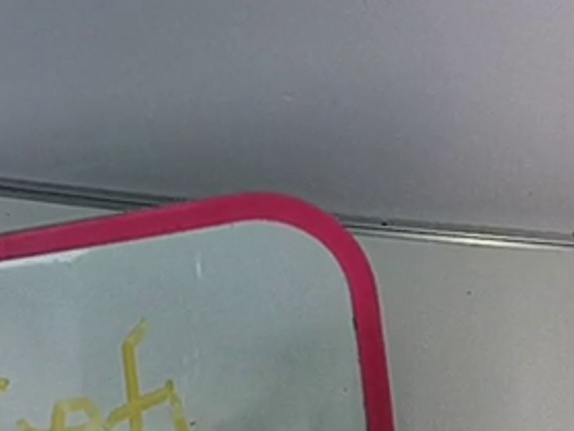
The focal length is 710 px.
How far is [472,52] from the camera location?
1.497 ft

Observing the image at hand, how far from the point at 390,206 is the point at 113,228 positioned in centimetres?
42.7

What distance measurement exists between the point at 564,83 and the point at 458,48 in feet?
0.254

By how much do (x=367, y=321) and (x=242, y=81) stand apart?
400mm

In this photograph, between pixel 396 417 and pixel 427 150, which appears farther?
pixel 427 150

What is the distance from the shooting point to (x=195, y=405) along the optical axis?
0.149m

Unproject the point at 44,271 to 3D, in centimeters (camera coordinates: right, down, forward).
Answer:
(-5.2, 1.3, 14.7)

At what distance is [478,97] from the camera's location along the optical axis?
0.476 metres

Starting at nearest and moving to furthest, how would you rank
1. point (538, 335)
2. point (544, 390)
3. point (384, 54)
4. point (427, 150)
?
point (544, 390) → point (538, 335) → point (384, 54) → point (427, 150)

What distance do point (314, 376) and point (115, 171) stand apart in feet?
1.652

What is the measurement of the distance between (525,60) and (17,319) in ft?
1.285

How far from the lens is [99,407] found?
0.494 ft

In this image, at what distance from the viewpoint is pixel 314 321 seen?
0.143 m

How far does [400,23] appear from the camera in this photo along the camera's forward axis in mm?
457

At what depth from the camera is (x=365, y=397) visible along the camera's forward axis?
0.467 feet

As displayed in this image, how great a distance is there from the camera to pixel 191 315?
0.147m

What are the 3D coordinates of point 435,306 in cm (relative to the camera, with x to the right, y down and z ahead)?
(9.9, 6.1, 46.2)

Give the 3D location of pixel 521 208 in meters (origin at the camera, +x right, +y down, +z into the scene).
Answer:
(0.179, -0.003, 0.522)

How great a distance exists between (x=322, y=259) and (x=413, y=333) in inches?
12.56

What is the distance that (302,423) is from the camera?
0.145 metres

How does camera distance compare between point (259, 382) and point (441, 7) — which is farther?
point (441, 7)

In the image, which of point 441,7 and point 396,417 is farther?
point 441,7

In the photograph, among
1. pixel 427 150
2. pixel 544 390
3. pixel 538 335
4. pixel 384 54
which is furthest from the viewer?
pixel 427 150
